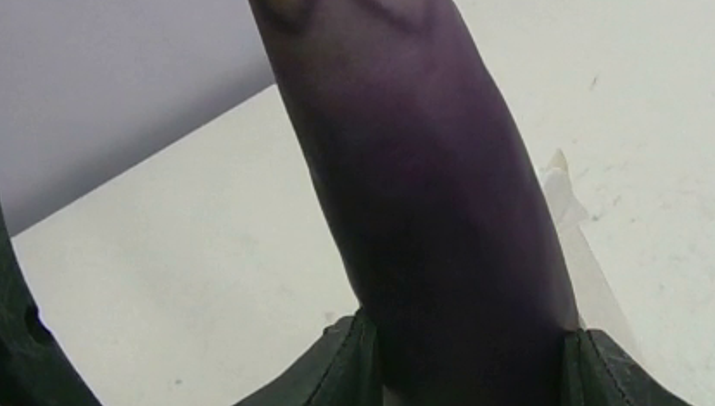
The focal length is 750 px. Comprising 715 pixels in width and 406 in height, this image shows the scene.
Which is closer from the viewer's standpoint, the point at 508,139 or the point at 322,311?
the point at 508,139

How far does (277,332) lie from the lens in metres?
0.48

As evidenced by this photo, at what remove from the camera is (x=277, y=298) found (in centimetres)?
49.6

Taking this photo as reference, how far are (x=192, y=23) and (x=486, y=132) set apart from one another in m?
0.53

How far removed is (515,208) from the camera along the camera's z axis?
0.416 feet

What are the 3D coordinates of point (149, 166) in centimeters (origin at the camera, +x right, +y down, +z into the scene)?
(-15.6, -2.7, 61.6)

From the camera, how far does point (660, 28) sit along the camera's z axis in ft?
1.91

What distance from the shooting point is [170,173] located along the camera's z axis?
0.60 m

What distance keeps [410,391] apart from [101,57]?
0.51m

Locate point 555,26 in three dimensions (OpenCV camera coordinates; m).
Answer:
(0.165, -0.146, 0.613)

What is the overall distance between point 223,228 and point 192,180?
0.202ft

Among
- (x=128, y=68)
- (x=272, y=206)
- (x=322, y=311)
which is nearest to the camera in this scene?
(x=322, y=311)

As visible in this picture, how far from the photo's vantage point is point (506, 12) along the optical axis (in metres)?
0.64

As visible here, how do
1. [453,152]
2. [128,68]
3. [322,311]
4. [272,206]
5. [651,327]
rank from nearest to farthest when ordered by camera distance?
[453,152], [651,327], [322,311], [272,206], [128,68]

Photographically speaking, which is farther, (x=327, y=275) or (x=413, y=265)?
(x=327, y=275)

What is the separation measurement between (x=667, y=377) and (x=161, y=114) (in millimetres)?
443

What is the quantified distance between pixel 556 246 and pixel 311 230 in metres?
0.40

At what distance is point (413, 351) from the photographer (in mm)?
133

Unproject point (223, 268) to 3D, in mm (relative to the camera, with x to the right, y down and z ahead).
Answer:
(-87, 45, 525)

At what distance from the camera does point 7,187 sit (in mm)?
607

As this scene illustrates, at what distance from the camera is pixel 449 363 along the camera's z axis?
0.432 ft

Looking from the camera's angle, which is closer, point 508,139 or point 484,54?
point 508,139

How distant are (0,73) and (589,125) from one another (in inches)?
16.08
